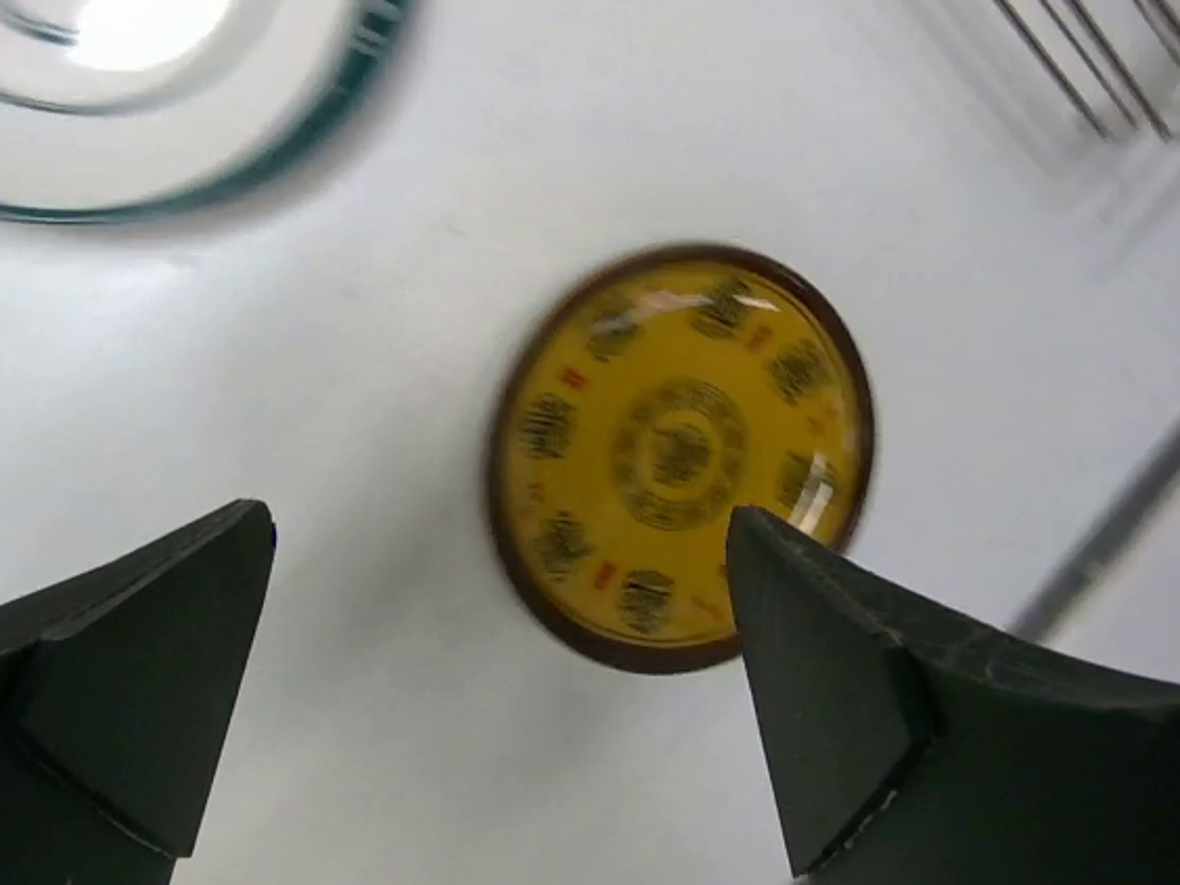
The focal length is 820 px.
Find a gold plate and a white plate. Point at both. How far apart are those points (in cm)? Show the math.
Gold plate: at (695, 386), depth ≈ 29.5 cm
White plate: at (72, 67), depth ≈ 23.3 cm
Gap across the image ≈ 21.0 cm
Depth gap = 29.5 − 23.3 = 6.2 cm
Total distance = √(gap across the image² + depth gap²) = √(21.0² + 6.2²) = 21.9 cm
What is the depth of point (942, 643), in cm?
8.2
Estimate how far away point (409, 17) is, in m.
0.269
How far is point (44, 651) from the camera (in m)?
0.083
